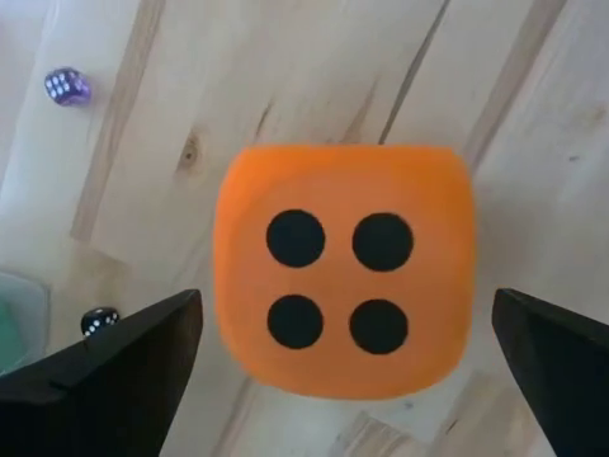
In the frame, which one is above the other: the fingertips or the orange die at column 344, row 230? The orange die at column 344, row 230
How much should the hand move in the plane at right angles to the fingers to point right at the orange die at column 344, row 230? Left by 0.1 centimetres, up by 1.6 centimetres
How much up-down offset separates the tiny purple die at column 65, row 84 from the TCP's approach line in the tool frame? Up by 5.5 centimetres
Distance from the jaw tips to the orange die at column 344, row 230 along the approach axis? Approximately 1.3 centimetres
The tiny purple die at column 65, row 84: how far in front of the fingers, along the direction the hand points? Approximately 10.5 centimetres
